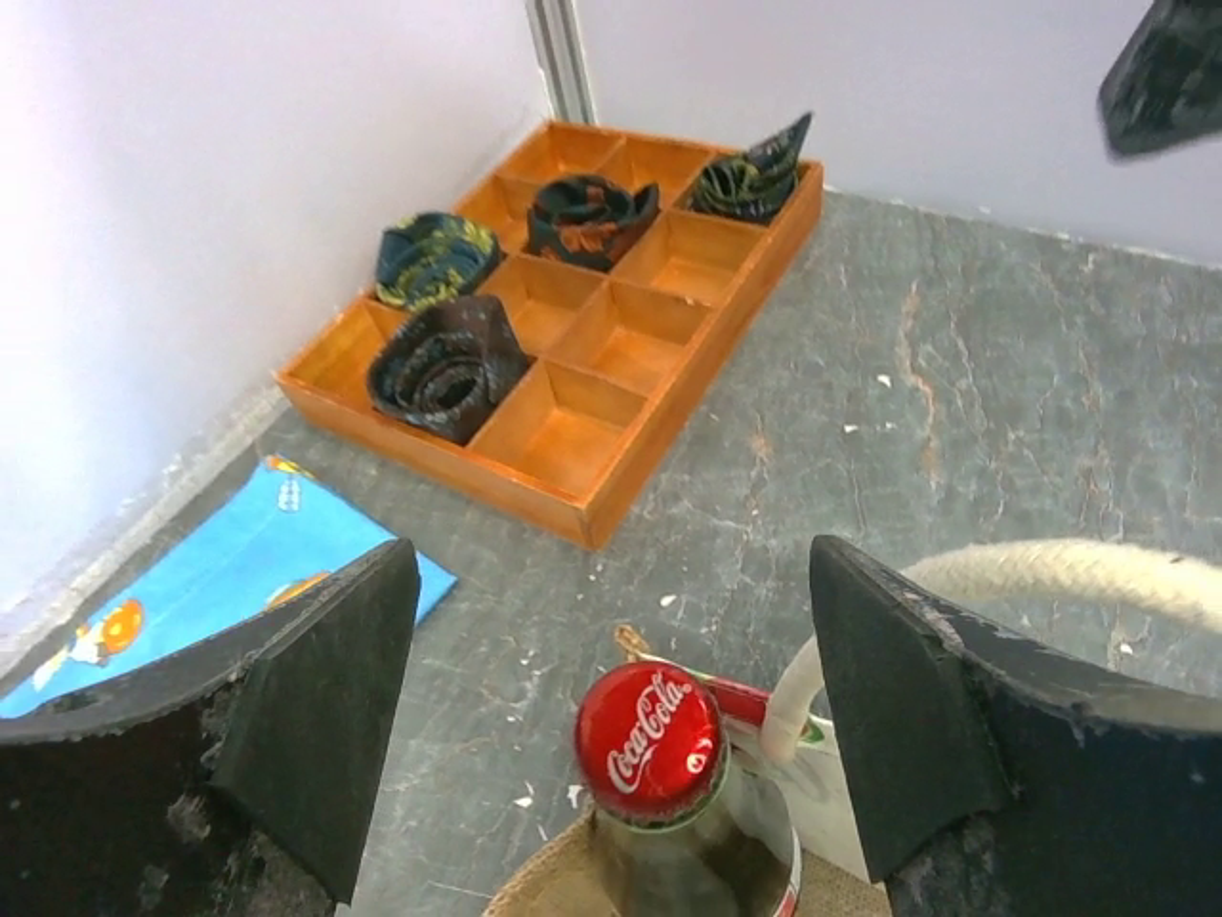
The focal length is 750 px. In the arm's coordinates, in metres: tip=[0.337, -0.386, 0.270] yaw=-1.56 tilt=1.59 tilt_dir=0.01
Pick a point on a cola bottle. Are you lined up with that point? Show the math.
Cola bottle: pixel (673, 753)
Spot straight below the gripper: (718, 852)
Offset right in the picture ≈ 0.011 m (as if seen from straight overhead; perspective puts the point's pixel left of the landing spot)
Offset up in the picture ≈ -0.039 m (as if seen from straight overhead; perspective puts the point's pixel above the landing spot)
Picture right, in the arm's axes = (cos(yaw), sin(yaw)) = (cos(-1.56), sin(-1.56)) = (0.011, -1.000)
Picture up, in the arm's axes = (-sin(yaw), cos(yaw)) = (1.000, 0.011)
Move = offset right · picture right + offset up · picture up = 0.011 · (0.011, -1.000) + (-0.039) · (1.000, 0.011) = (-0.039, -0.011) m
New position = tip + move = (0.337, -0.386) + (-0.039, -0.011) = (0.298, -0.397) m
Distance to move = √((-0.039)² + (-0.011)²) = 0.041 m
Lined up (within 0.02 m)? 0.041 ≥ 0.02, so no
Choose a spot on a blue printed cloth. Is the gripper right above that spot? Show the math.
Blue printed cloth: pixel (287, 533)
Spot straight below the gripper: (718, 852)
Offset right in the picture ≈ -0.254 m
Offset up in the picture ≈ 0.188 m
Picture right, in the arm's axes = (cos(yaw), sin(yaw)) = (cos(-1.56), sin(-1.56)) = (0.011, -1.000)
Picture up, in the arm's axes = (-sin(yaw), cos(yaw)) = (1.000, 0.011)
Move = offset right · picture right + offset up · picture up = -0.254 · (0.011, -1.000) + 0.188 · (1.000, 0.011) = (0.185, 0.256) m
New position = tip + move = (0.337, -0.386) + (0.185, 0.256) = (0.522, -0.130) m
Distance to move = √(0.185² + 0.256²) = 0.316 m
Lined up (within 0.02 m)? 0.316 ≥ 0.02, so no
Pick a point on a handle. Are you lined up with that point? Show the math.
Handle: pixel (1169, 583)
Spot straight below the gripper: (718, 852)
Offset right in the picture ≈ 0.091 m
Offset up in the picture ≈ -0.024 m (as if seen from straight overhead; perspective puts the point's pixel above the landing spot)
Picture right, in the arm's axes = (cos(yaw), sin(yaw)) = (cos(-1.56), sin(-1.56)) = (0.011, -1.000)
Picture up, in the arm's axes = (-sin(yaw), cos(yaw)) = (1.000, 0.011)
Move = offset right · picture right + offset up · picture up = 0.091 · (0.011, -1.000) + (-0.024) · (1.000, 0.011) = (-0.023, -0.091) m
New position = tip + move = (0.337, -0.386) + (-0.023, -0.091) = (0.314, -0.477) m
Distance to move = √((-0.023)² + (-0.091)²) = 0.094 m
Lined up (within 0.02 m)? 0.094 ≥ 0.02, so no
